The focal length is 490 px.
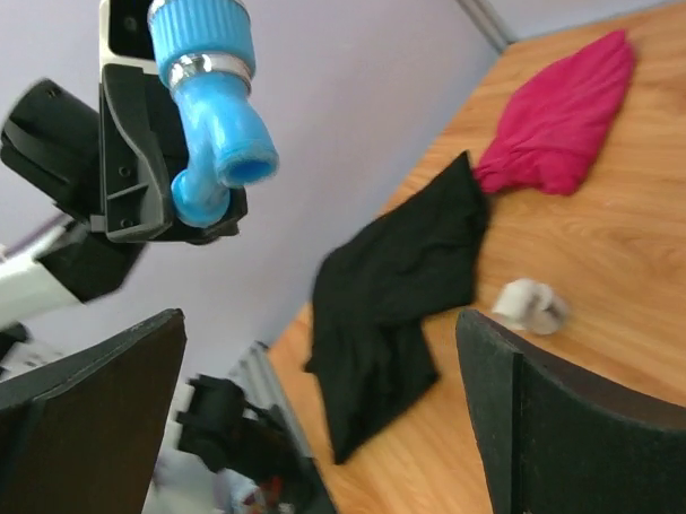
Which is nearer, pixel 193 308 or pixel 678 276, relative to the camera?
pixel 678 276

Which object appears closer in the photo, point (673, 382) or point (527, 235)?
point (673, 382)

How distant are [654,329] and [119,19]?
422 mm

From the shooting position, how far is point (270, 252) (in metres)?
0.866

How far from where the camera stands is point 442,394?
48.6 cm

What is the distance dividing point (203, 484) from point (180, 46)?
0.719 m

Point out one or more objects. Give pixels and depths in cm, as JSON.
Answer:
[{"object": "faucet", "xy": [208, 105], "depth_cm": 16.3}]

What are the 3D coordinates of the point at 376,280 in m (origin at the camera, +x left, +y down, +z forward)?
(-0.047, 0.033, 0.674)

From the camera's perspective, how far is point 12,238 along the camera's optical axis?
72.6 cm

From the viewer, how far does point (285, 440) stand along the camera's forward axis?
617 millimetres

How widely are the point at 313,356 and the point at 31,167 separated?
1.442 feet

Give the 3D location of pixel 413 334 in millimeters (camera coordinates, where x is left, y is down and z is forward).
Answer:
(-81, 90, 565)

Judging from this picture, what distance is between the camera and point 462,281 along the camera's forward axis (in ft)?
1.786

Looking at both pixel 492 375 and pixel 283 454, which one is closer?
pixel 492 375

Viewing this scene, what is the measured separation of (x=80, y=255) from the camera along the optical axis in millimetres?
377

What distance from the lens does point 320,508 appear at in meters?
0.514

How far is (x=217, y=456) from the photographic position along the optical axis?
0.532 metres

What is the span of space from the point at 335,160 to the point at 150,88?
0.597m
